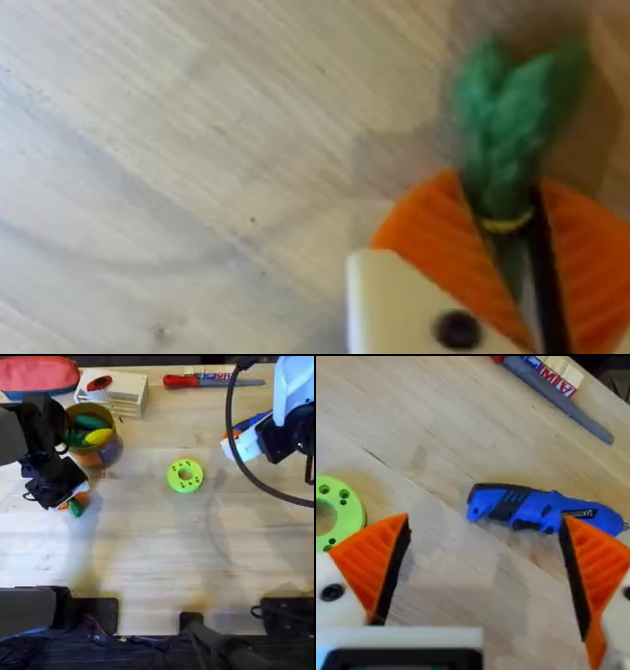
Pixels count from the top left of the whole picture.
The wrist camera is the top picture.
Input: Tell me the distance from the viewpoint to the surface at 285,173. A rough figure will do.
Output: The camera is 20 cm from the surface at 285,173.
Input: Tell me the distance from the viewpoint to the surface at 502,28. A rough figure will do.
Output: The camera is 17 cm from the surface at 502,28.
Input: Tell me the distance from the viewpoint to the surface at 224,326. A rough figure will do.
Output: The camera is 23 cm from the surface at 224,326.
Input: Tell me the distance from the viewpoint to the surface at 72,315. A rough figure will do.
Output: The camera is 23 cm from the surface at 72,315.
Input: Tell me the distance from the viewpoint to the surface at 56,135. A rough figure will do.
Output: The camera is 20 cm from the surface at 56,135.
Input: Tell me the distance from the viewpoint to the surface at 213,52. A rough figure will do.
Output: The camera is 18 cm from the surface at 213,52.
